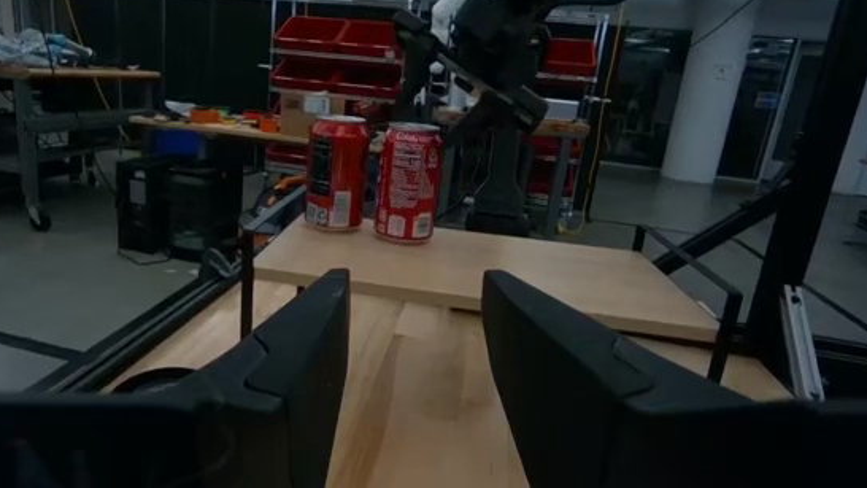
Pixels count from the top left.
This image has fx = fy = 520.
**How wide must the gripper open to fit around the red can located at <340, 135>, in metres? Digits only.**
0.061

**Report the depth value at the red can located at <340, 135>. Use metres. Digits only.**
0.541

**Roughly how long would you say the red can located at <340, 135> is, in metres? Digits only.**
0.121

